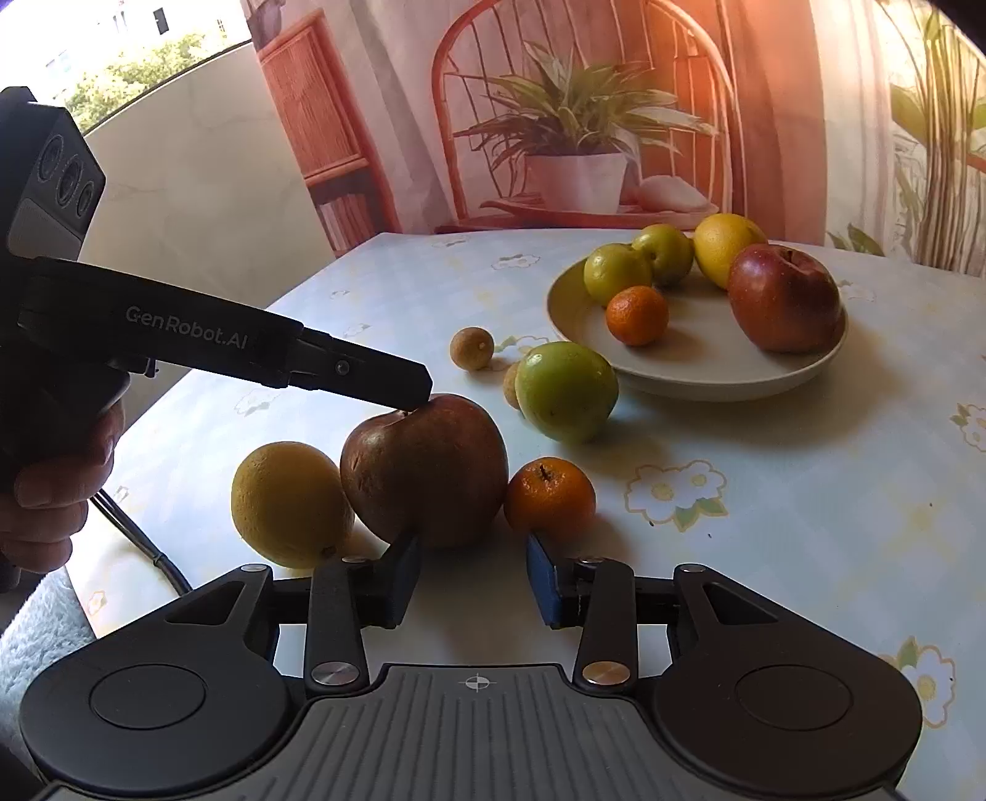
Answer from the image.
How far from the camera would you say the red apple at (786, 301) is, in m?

0.19

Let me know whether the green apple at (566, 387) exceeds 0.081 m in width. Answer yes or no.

No

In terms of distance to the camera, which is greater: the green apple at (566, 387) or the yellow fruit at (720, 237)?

yellow fruit

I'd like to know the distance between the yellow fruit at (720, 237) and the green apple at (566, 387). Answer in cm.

18

